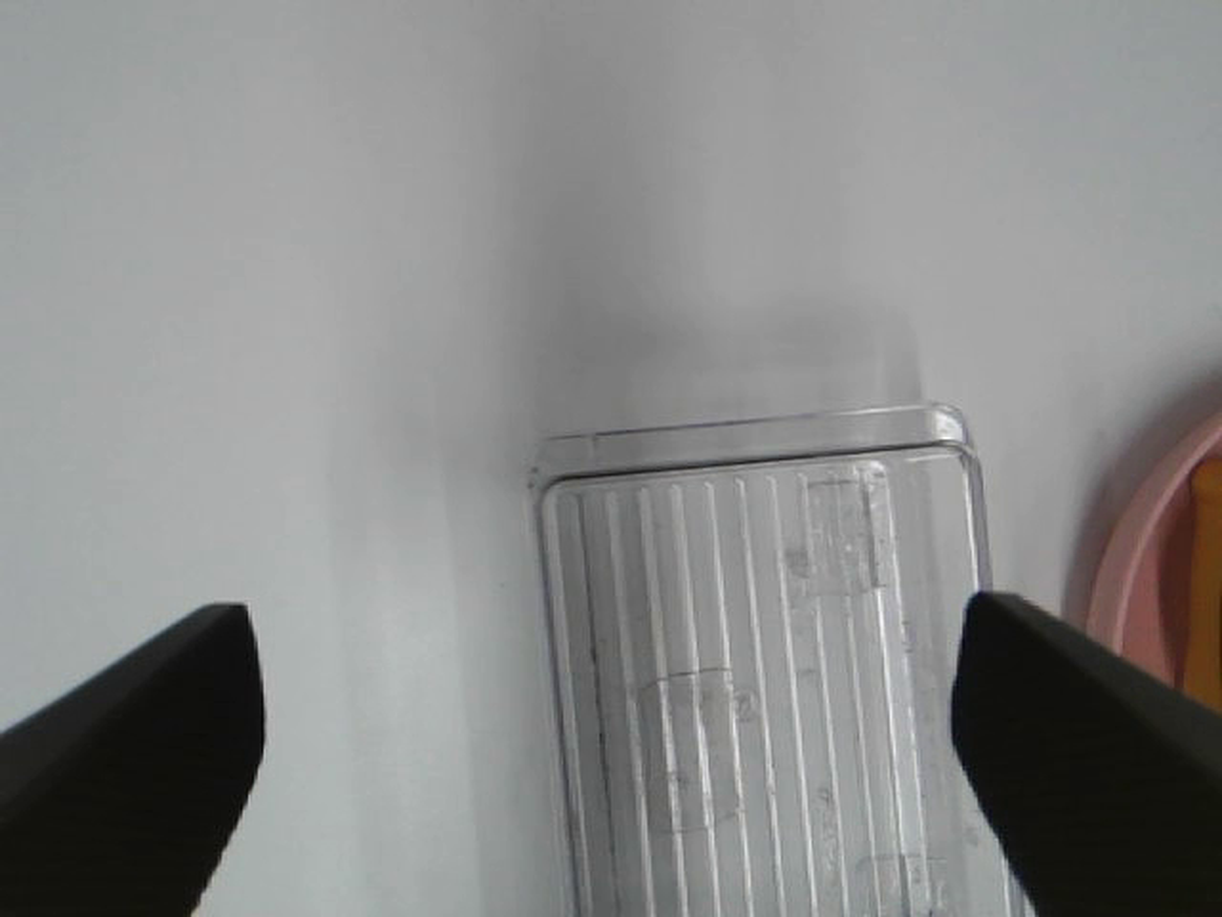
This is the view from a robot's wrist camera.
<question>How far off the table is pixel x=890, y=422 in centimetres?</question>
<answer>4.1</answer>
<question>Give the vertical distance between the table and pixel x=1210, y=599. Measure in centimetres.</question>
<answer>1.7</answer>
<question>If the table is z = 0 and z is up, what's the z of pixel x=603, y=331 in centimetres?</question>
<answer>0.0</answer>
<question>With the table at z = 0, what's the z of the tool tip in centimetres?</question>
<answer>19.4</answer>
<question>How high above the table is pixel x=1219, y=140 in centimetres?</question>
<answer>0.0</answer>
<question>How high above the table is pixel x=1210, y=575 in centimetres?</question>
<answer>1.6</answer>
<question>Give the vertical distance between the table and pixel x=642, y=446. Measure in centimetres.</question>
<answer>3.7</answer>
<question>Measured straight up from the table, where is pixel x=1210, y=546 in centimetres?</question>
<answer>1.6</answer>
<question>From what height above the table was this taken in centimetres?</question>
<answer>31.4</answer>
